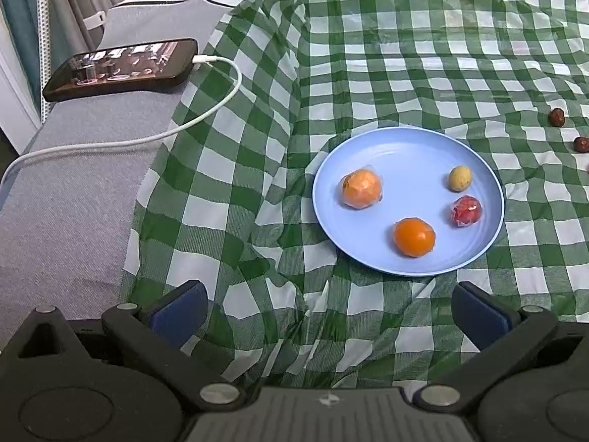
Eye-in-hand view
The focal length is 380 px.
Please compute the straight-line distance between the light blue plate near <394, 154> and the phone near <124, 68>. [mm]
311 millimeters
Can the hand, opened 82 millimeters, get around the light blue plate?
Nope
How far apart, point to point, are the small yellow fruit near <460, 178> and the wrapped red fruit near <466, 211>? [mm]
51 millimeters
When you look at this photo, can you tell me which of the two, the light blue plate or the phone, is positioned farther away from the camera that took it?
The light blue plate
